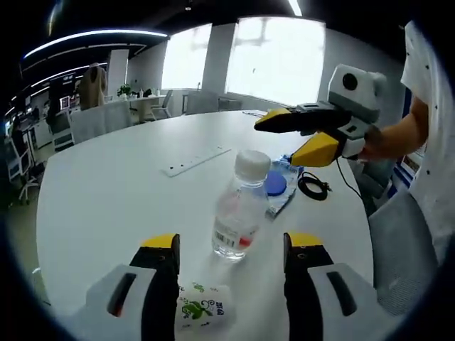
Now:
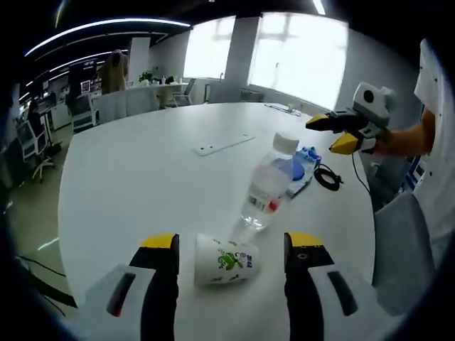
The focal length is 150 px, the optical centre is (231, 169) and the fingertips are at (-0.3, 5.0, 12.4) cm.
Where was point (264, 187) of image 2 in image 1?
[231, 224]
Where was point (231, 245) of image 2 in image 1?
[197, 290]
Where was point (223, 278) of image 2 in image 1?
[192, 325]
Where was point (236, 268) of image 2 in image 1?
[204, 316]
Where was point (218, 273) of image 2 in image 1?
[185, 321]
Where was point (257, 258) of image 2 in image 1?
[230, 303]
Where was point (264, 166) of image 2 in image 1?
[229, 195]
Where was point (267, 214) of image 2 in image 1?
[240, 248]
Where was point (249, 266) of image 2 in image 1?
[220, 313]
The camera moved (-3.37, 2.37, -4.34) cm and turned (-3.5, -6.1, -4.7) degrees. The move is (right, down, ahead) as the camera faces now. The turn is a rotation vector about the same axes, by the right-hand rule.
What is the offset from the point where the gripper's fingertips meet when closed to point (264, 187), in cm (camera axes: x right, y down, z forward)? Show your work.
Match in image 1: (231, 224)
Lens distortion: small
With the camera's turn undone = (231, 224) rotated by (3.5, 6.1, 4.7) degrees = (243, 214)
Shift in y = 214 − 187 = 27 px
Pixels from centre = 214 − 169 = 45 px
Depth = (focal length × move down − pixels from centre × move ahead) ÷ shift = (150 × 2.37 − 45 × (-4.34)) ÷ 27 = (355.5 − (-195.3)) ÷ 27 = 550.8 ÷ 27 = 20.4 cm
Right of the camera ≈ 4.6 cm
Down from the camera ≈ 2.6 cm
Offset = (right, down, depth) − fingertips = (4.6, 2.6, 20.4) − (-0.3, 5.0, 12.4) = (4.9, -2.4, 8.0) cm
Between the fingers? no
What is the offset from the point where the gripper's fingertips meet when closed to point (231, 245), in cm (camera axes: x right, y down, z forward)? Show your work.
Match in image 1: (197, 290)
Lens distortion: too large to triangulate
Depth ≈ 17.0 cm
Right of the camera ≈ 0.0 cm
Down from the camera ≈ 9.5 cm
Offset = (right, down, depth) − fingertips = (0.0, 9.5, 17.0) − (-0.3, 5.0, 12.4) = (0.3, 4.5, 4.6) cm
Between the fingers? no
